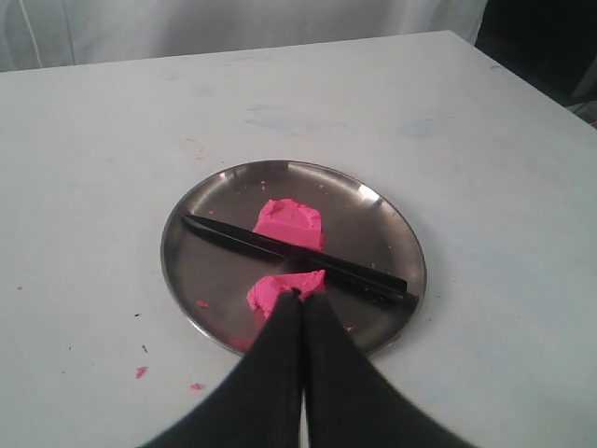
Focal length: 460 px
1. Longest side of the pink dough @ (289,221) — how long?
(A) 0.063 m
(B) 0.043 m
(A)
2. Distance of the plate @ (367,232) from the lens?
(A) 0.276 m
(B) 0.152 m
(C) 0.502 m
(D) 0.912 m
(C)
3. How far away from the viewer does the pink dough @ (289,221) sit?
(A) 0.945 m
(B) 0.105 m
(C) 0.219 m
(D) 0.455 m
(D)
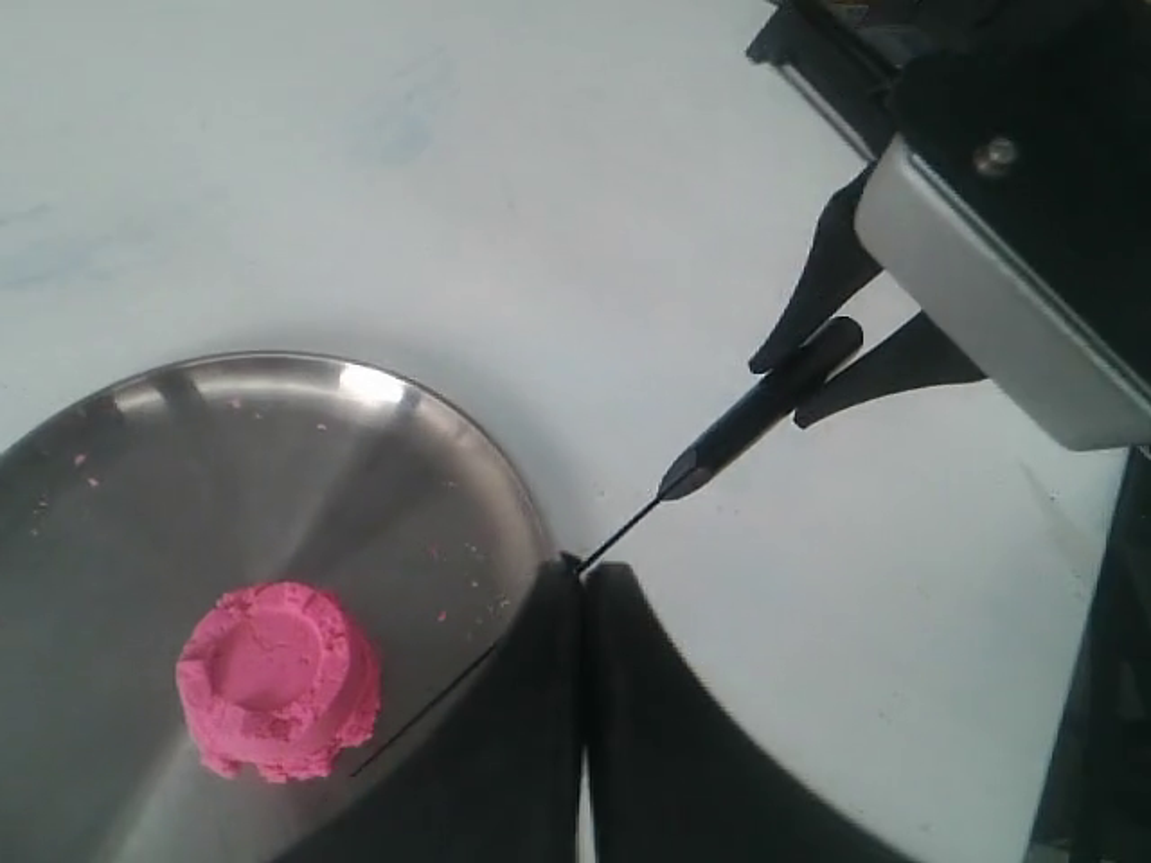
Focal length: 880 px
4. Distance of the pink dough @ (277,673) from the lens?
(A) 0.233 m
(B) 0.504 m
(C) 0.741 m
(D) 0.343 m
(D)
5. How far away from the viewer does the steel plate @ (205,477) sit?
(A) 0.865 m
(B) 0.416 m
(B)
